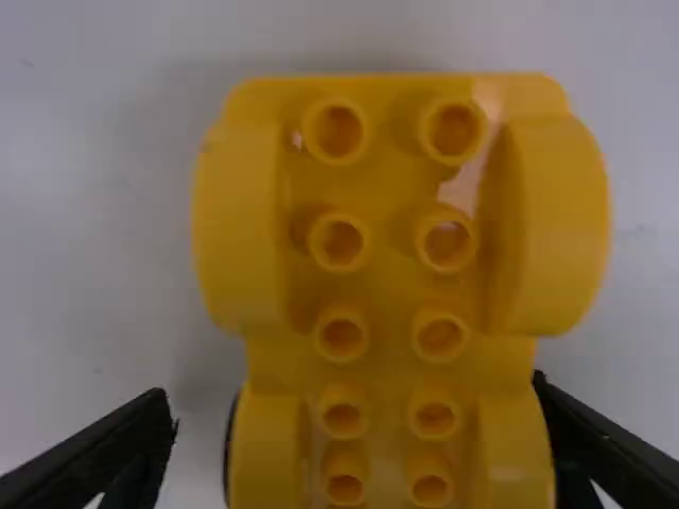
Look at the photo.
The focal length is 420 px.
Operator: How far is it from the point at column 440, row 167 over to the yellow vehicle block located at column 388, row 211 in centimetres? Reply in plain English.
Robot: Just about 1.0 cm.
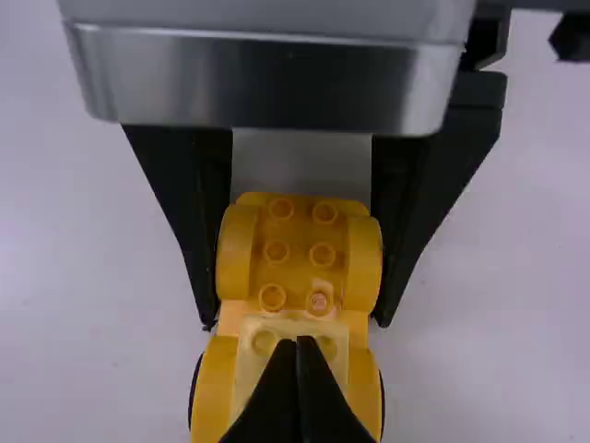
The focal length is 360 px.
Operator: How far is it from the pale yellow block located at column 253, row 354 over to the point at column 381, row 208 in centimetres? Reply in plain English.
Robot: Just about 6.5 cm.
